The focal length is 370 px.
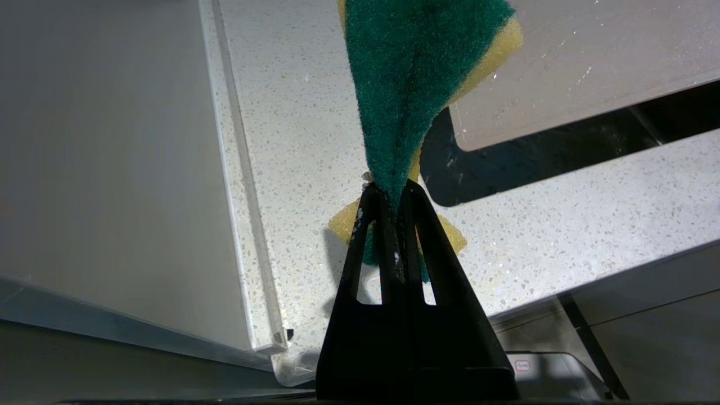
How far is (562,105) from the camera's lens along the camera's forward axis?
0.371 metres

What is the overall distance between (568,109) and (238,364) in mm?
380

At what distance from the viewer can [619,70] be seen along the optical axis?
377mm

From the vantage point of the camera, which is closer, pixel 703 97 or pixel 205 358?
pixel 205 358

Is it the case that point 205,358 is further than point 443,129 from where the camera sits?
No

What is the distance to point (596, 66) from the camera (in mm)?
382

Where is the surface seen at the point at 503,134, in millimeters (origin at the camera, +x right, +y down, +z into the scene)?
(143, -74, 366)

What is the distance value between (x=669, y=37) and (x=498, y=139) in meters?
0.220

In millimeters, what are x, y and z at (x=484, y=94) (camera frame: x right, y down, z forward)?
(132, -121, 387)

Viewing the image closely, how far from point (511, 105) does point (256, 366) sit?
341mm

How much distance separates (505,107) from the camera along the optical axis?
378mm

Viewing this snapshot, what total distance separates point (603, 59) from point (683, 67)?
7.4 centimetres

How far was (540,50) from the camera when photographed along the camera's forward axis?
0.399 meters

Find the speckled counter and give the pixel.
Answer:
[292, 112]

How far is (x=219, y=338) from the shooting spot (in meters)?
0.218

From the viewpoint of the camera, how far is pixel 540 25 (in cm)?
41.1

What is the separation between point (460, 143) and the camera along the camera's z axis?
1.205 ft
